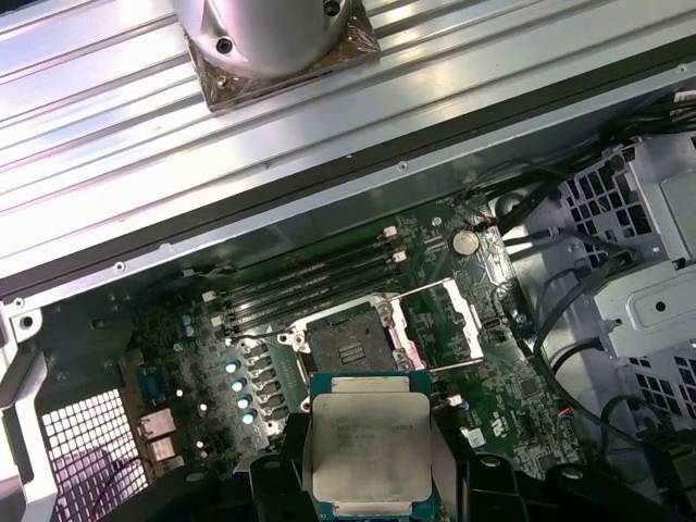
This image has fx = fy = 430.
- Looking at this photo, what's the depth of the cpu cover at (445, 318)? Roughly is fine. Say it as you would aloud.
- Thirty-four centimetres
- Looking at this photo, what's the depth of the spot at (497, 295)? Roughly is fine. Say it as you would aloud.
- Thirty-four centimetres
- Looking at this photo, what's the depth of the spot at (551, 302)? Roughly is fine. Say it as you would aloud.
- Thirty-five centimetres
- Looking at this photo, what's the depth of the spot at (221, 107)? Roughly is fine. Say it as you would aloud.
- Thirty-eight centimetres
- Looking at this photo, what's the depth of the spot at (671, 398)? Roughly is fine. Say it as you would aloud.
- Thirty-one centimetres
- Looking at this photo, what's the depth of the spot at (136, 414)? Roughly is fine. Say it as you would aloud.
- Thirty-one centimetres
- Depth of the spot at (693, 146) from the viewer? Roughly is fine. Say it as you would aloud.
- Twenty-six centimetres
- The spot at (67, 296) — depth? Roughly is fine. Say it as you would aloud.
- Twenty centimetres
